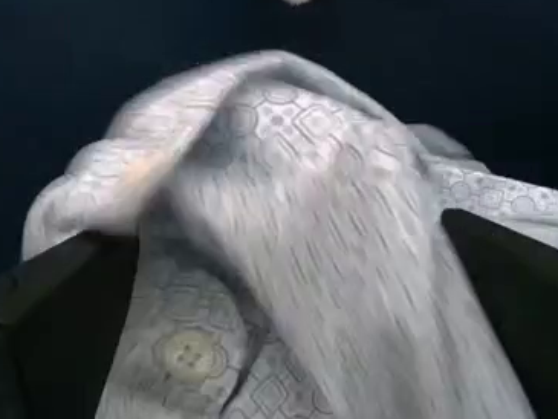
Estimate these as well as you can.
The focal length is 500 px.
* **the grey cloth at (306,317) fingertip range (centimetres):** 2
